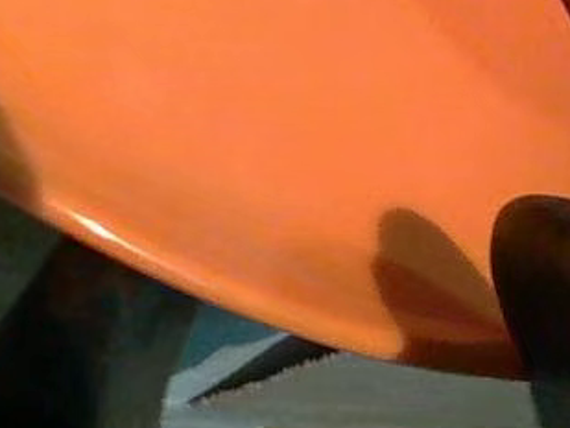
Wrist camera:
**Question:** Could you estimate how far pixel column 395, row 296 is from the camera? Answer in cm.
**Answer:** Estimated at 9.7 centimetres.

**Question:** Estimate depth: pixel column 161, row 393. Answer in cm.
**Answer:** It's roughly 7.8 centimetres from the lens.

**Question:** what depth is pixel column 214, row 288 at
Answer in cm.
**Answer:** It's about 7.2 centimetres away.

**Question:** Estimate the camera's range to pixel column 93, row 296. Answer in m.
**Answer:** The depth is 0.068 metres.

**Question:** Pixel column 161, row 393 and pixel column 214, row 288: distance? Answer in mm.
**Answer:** It's about 14 millimetres.

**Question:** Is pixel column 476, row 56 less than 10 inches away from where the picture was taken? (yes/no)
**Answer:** yes

